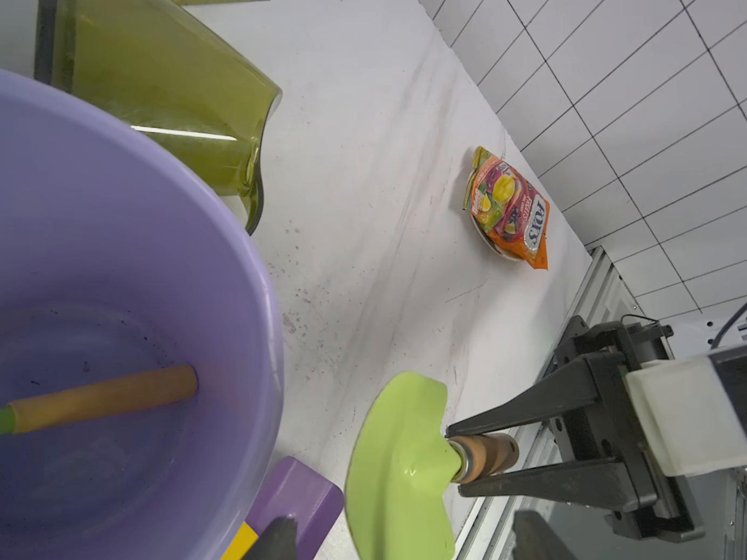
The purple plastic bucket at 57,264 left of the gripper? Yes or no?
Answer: yes
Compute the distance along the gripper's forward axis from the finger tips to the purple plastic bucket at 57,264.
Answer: About 5.8 in along the axis.
